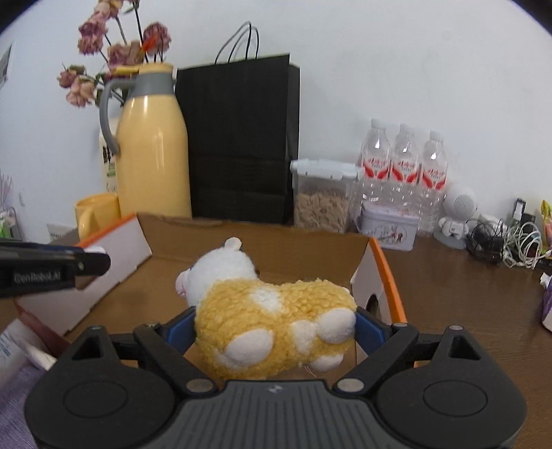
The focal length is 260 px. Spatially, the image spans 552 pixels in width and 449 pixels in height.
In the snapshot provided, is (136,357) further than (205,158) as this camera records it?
No

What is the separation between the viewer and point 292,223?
0.50m

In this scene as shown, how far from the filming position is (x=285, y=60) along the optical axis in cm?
34.5

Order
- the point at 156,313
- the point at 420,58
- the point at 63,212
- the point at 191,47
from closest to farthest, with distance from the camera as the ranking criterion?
the point at 156,313
the point at 420,58
the point at 191,47
the point at 63,212

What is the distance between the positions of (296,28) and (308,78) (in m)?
0.13

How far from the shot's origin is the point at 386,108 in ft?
1.44

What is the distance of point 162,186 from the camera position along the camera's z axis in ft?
1.26

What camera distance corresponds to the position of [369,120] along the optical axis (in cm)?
46.3

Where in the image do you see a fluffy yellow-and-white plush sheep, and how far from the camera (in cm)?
(273, 321), 11.6 cm

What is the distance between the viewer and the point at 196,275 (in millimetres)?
154

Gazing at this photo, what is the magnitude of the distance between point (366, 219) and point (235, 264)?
32.4cm

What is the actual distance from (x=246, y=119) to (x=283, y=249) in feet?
0.87

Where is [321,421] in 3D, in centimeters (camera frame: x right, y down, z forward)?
(0.9, 3.6, 4.4)

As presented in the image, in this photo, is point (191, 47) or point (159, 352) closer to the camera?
point (159, 352)

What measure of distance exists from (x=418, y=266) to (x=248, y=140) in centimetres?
36.5

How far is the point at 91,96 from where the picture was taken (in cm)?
37.7

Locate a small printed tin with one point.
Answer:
[388,230]

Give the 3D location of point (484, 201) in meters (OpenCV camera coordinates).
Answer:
(0.488, -0.113, 0.450)

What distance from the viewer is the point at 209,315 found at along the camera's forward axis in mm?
115
